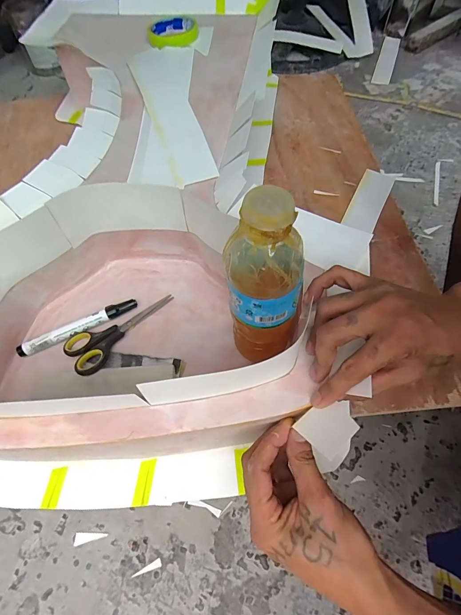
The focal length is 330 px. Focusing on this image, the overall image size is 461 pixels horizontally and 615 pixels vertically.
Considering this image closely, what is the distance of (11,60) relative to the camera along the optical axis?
1472 millimetres

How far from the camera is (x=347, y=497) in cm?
54.9

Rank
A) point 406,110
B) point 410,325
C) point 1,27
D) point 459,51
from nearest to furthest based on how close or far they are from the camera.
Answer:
1. point 410,325
2. point 406,110
3. point 459,51
4. point 1,27

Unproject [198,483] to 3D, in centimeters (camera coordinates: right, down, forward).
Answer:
(-3.5, 19.3, 35.9)

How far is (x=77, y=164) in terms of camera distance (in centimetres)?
42.7

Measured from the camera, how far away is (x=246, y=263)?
0.713 feet

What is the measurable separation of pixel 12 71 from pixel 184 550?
6.121 ft

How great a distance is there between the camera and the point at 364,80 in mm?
1214

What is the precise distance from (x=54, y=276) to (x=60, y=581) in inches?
19.28

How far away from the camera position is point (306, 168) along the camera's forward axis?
61.4 centimetres

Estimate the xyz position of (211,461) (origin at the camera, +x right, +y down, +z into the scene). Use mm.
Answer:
(-21, 174, 369)

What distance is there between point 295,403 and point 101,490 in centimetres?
24.7

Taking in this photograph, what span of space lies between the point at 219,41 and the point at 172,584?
910 millimetres

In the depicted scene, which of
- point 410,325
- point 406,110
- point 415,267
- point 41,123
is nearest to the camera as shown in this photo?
point 410,325

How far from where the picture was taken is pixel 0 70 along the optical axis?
1.422 meters

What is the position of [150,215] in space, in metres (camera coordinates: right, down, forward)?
(-0.092, -0.106, 0.376)

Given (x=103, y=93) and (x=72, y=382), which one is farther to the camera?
(x=103, y=93)

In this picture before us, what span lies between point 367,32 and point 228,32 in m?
1.101

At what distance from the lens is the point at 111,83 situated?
0.527 meters

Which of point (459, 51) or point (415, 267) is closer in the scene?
point (415, 267)

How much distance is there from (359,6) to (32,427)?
1863 millimetres

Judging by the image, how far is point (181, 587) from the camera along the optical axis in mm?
505
